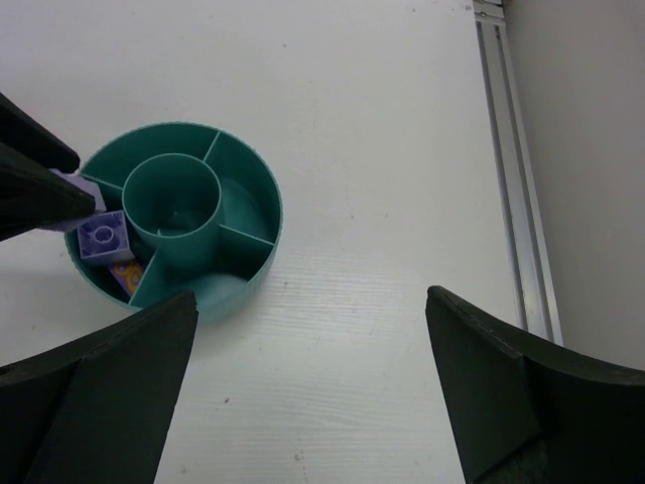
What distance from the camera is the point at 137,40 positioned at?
1.436 feet

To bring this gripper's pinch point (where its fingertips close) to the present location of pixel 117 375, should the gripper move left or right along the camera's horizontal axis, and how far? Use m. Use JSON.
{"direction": "left", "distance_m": 0.043}

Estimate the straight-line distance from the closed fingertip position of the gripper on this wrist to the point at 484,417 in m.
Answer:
0.07

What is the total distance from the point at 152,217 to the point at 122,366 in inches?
9.28

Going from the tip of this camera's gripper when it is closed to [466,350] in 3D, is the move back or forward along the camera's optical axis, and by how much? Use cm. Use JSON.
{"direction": "back", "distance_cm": 4.2}

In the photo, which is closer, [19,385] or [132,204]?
[19,385]

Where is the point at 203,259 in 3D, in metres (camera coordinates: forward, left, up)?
(0.306, 0.093, -0.011)

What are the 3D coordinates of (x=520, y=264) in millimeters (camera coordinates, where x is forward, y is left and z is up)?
(444, -220, -22)

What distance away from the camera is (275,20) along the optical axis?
48.7 cm

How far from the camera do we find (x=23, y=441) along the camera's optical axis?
0.211ft

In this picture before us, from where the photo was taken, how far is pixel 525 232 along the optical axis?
46.4 centimetres

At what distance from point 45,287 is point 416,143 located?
0.40 metres

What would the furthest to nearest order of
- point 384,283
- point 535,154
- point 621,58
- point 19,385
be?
point 535,154, point 621,58, point 384,283, point 19,385

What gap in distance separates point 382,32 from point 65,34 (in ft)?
1.22

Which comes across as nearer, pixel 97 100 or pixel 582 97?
pixel 97 100

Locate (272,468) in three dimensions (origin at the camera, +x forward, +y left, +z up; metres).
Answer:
(0.319, 0.042, -0.180)

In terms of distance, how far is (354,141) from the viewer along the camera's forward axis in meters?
0.45

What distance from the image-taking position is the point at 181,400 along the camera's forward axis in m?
0.32

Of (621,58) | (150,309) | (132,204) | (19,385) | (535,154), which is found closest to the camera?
(19,385)

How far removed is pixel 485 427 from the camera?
95 mm

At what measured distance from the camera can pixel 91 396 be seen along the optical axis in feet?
0.27

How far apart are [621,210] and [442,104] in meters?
0.23

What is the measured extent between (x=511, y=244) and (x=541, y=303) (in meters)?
0.07

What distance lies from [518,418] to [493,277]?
371mm

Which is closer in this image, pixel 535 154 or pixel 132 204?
pixel 132 204

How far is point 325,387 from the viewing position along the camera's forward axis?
349mm

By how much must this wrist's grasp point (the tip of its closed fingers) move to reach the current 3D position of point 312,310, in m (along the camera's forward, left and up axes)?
(0.223, 0.006, -0.042)
